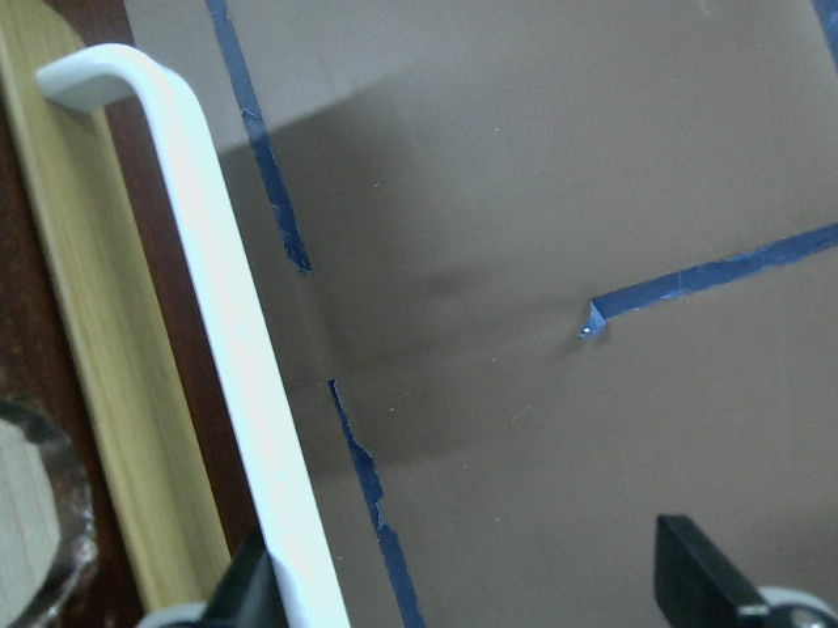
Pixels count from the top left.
Operator: Q: in the gripper frame, how should the end effector translate to align with the white handle @ (100, 75)?
1) 0.10m to the right / 0.12m up
2) 0.10m to the left / 0.12m down
3) 0.10m to the right / 0.12m down
4) 0.10m to the left / 0.12m up
Robot: 4
Operator: The white handle @ (100, 75): still ahead of the fingertips after they advance 0.02m in the direction they face?
1) No
2) Yes
Robot: 1
